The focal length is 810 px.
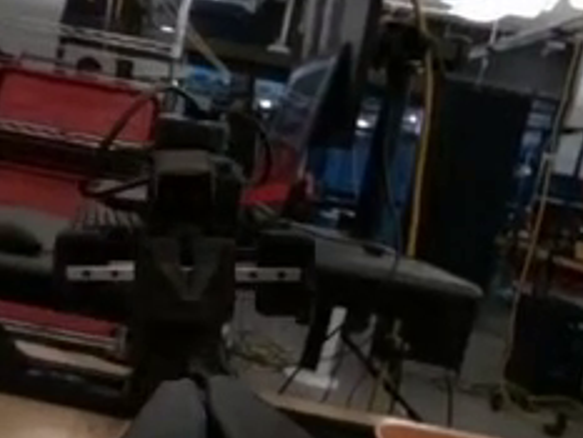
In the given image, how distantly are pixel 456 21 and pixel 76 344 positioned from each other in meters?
5.237

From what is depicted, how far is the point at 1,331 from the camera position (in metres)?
0.726

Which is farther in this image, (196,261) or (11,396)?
(11,396)

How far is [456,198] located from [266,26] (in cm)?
206.4

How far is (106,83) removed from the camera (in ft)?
8.730

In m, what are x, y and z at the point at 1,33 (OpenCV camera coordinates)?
(-1.772, -1.147, 4.819)

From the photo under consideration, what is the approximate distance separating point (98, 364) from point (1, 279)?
28.3 centimetres

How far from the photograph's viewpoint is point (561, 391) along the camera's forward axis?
5.008 meters

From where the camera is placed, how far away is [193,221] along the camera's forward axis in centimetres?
60.5

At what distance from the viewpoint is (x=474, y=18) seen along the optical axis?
18.923 ft

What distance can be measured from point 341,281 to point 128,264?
555 millimetres

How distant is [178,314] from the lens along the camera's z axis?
1.750 feet

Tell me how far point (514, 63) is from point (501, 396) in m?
2.368

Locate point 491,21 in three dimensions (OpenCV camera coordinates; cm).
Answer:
(123.9, -126.9, 580.5)

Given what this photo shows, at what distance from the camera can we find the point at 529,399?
15.943 ft

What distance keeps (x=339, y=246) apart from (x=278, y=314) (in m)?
0.640

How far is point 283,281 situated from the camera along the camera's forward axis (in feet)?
2.000

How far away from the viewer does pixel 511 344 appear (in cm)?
505.0

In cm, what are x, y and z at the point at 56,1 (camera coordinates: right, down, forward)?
(-143.8, -133.9, 489.3)
